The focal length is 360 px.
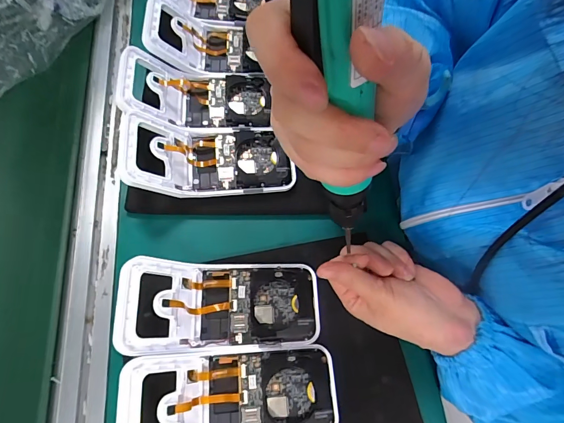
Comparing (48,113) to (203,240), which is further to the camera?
(48,113)

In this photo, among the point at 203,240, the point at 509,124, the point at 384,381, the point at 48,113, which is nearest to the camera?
the point at 509,124

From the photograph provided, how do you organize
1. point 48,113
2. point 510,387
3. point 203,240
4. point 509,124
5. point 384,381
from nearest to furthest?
point 509,124, point 510,387, point 384,381, point 203,240, point 48,113

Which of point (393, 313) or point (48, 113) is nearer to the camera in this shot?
point (393, 313)

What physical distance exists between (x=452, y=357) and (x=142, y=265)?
0.262m

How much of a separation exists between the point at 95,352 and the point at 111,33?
1.298 feet

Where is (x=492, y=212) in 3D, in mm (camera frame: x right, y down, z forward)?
(157, 1, 267)

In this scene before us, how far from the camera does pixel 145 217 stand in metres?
0.376

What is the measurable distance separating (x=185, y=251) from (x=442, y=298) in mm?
243

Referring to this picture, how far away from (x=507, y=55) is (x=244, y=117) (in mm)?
249

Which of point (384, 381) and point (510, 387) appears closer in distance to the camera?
point (510, 387)

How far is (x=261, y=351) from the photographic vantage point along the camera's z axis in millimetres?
317

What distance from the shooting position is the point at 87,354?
338mm

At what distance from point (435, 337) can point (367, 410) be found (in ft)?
0.309

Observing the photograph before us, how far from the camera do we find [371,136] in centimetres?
15.1

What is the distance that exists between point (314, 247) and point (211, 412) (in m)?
0.173

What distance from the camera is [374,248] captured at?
312mm

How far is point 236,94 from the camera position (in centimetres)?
41.5

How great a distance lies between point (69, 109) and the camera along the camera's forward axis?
0.447 meters

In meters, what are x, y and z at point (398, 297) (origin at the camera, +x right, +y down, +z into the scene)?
(0.091, 0.068, 0.281)

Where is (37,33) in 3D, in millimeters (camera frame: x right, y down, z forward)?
(-296, -215, 433)

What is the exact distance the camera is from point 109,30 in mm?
470

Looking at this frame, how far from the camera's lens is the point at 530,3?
23.1 cm
